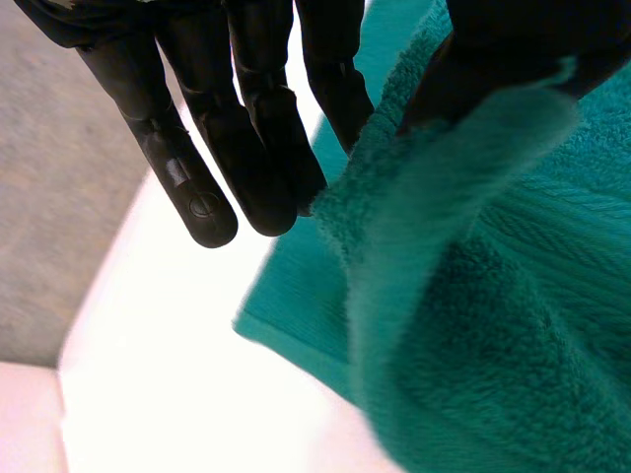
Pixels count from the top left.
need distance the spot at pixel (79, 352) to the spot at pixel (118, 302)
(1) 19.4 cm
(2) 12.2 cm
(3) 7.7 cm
(2)
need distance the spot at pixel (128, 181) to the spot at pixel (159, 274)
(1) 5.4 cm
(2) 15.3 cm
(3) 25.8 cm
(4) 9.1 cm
(3)
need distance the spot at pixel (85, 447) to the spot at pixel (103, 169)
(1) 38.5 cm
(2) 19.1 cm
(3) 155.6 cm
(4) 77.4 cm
(1)
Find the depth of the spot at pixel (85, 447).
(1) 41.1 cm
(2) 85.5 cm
(1)
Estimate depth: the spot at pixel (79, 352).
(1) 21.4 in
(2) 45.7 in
(1)
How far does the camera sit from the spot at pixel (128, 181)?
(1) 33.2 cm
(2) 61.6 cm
(2)
